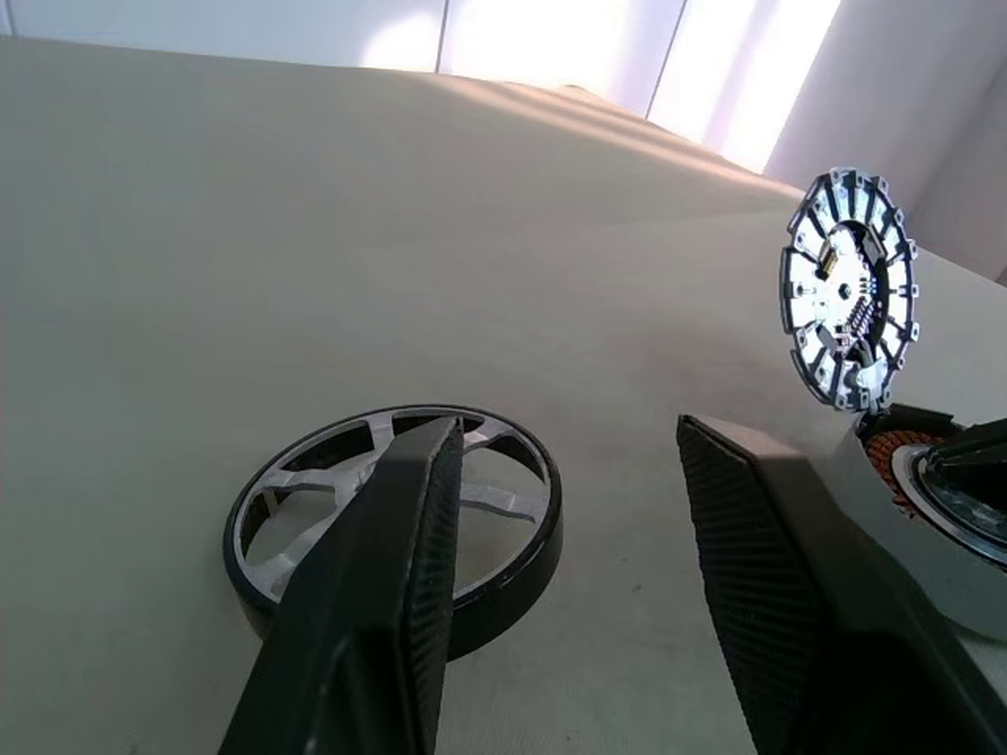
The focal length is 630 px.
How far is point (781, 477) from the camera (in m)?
0.075
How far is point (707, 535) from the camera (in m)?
0.092
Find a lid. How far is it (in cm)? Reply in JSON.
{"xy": [847, 283], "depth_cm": 23.7}
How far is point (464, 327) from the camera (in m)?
0.289
